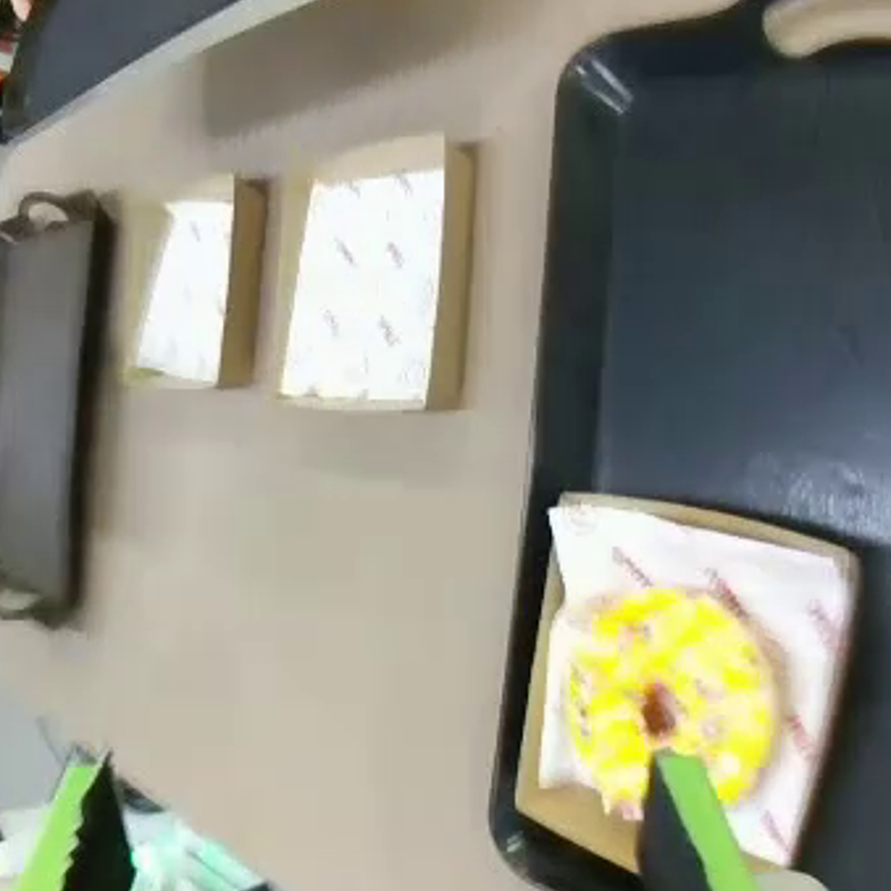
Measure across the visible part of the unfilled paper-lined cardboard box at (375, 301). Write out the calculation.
Real size ≈ 15.1 cm
Endpoints: (375, 145), (375, 408)
Size in the image = 408 - 145 = 263 px
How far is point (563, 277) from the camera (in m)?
0.412
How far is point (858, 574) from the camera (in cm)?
33.0
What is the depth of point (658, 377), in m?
0.398
